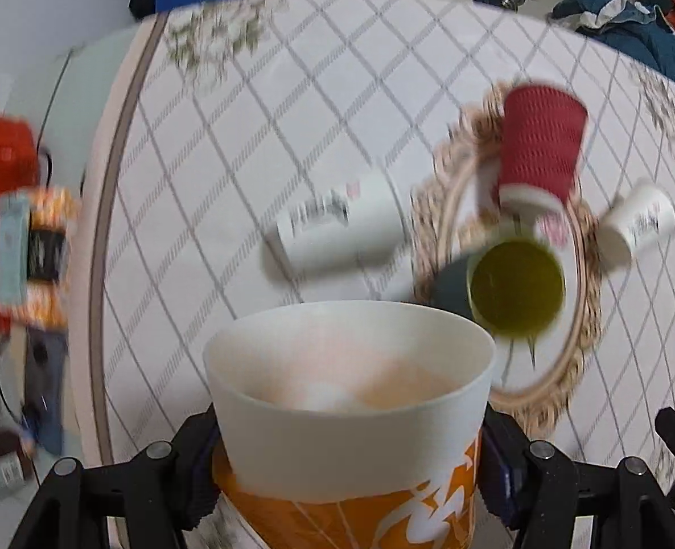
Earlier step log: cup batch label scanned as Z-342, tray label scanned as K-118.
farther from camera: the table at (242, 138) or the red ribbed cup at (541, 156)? table
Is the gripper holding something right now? Yes, it has a white and orange cup between its fingers.
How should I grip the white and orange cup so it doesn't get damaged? Lightly, so the sides don't crush
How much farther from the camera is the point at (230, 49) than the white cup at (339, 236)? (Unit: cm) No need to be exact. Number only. 8
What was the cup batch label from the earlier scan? Z-342
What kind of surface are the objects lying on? Table with a patterned cloth
